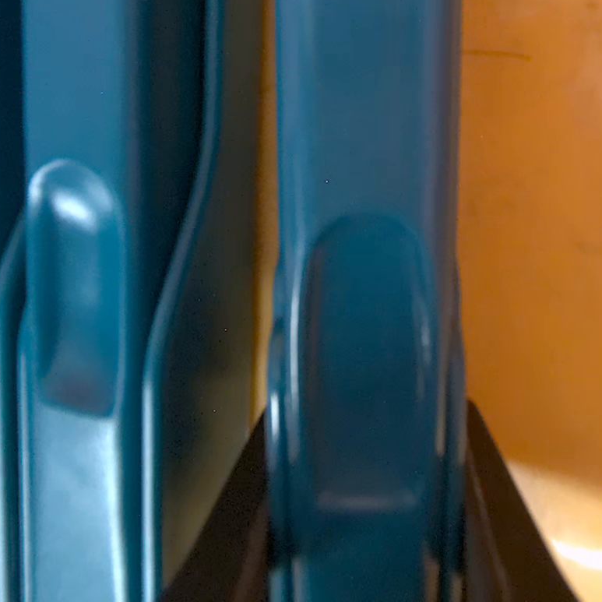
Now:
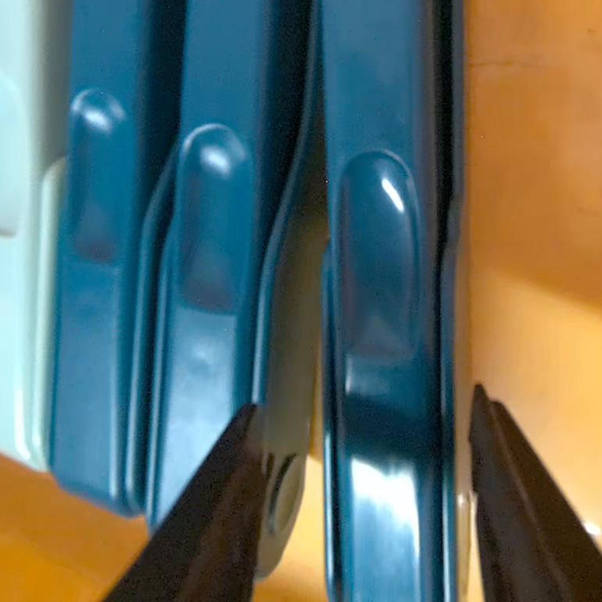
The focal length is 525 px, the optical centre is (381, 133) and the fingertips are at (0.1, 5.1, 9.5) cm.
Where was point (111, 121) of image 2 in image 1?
out of view
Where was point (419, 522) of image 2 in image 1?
out of view
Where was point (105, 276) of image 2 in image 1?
out of view
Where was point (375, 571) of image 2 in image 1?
out of view
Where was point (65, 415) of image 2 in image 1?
out of view
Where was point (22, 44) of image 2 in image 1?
out of view
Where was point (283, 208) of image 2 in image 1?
[177, 266]
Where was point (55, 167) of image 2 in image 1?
out of view
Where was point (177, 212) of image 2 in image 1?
[31, 278]
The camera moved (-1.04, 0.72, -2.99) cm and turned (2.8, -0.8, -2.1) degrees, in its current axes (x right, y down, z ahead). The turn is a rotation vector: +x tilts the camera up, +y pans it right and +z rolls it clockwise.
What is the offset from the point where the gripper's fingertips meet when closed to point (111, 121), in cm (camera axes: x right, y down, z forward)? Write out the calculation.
In image 1: out of view, so can't triangulate
Estimated depth ≈ 11.2 cm
Right of the camera = (x − centre x) × depth ÷ focal length = (111 − 381) × 11.2 ÷ 525 = -5.8 cm
Down from the camera = (y − centre y) × depth ÷ focal length = (121 − 133) × 11.2 ÷ 525 = -0.3 cm
From the fingertips = (right, down, depth) − fingertips = (-5.8, -0.3, 11.2) − (0.1, 5.1, 9.5) = (-5.9, -5.4, 1.7) cm
Between the fingers? no
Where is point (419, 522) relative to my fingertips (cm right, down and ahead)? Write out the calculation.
In image 1: out of view, so can't triangulate
Estimated depth ≈ 8.6 cm
Right of the camera ≈ 0.6 cm
Down from the camera ≈ 6.0 cm
From the fingertips = (right, down, depth) − fingertips = (0.6, 6.0, 8.6) − (0.1, 5.1, 9.5) = (0.5, 0.9, -0.9) cm
Between the fingers? yes
